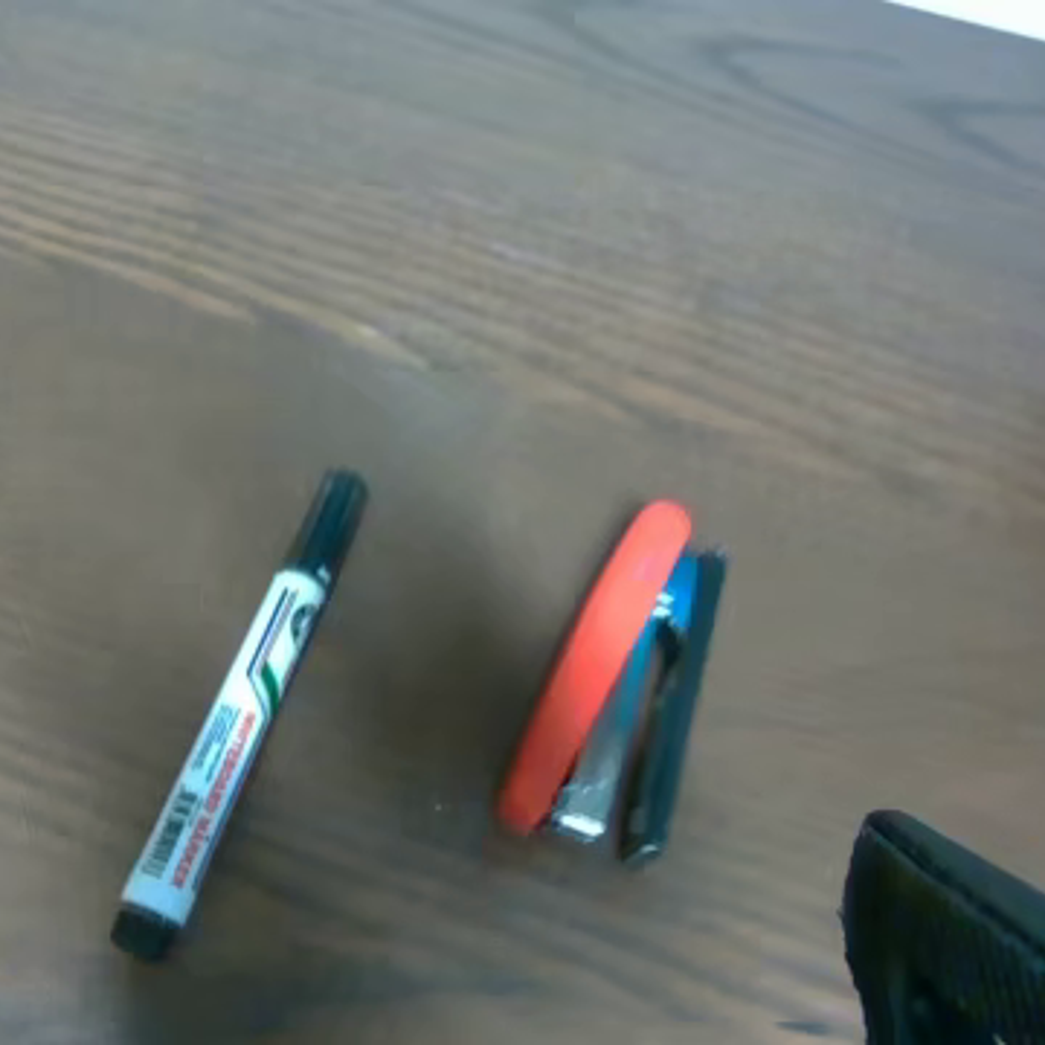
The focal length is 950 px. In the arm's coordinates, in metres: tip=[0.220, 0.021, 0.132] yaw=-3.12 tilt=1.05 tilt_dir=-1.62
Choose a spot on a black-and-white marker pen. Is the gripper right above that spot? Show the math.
Black-and-white marker pen: at (178, 851)
Where the gripper would land: (308, 1014)
Error right in the image ≈ -0.032 m
Error up in the image ≈ 0.031 m
Image right, in the arm's axes = (cos(yaw), sin(yaw)) = (cos(-3.12), sin(-3.12)) = (-1.000, -0.022)
Image up, in the arm's axes = (-sin(yaw), cos(yaw)) = (0.022, -1.000)
Move = error right * image right + error up * image up = -0.032 * (-1.000, -0.022) + 0.031 * (0.022, -1.000) = (0.033, -0.030) m
Target = tip + move = (0.220, 0.021) + (0.033, -0.030) = (0.253, -0.009) m
Length of the move = sqrt(0.033^2 + (-0.030)^2) = 0.045 m
Lined up (within 0.02 m)? 0.045 >= 0.02, so no
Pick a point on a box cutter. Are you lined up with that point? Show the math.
Box cutter: at (651, 608)
Where the gripper would land: (308, 1014)
Error right in the image ≈ 0.086 m
Error up in the image ≈ 0.099 m
Image right, in the arm's axes = (cos(yaw), sin(yaw)) = (cos(-3.12), sin(-3.12)) = (-1.000, -0.022)
Image up, in the arm's axes = (-sin(yaw), cos(yaw)) = (0.022, -1.000)
Move = error right * image right + error up * image up = 0.086 * (-1.000, -0.022) + 0.099 * (0.022, -1.000) = (-0.084, -0.101) m
Target = tip + move = (0.220, 0.021) + (-0.084, -0.101) = (0.136, -0.080) m
Length of the move = sqrt((-0.084)^2 + (-0.101)^2) = 0.131 m
Lined up (within 0.02 m)? 0.131 >= 0.02, so no
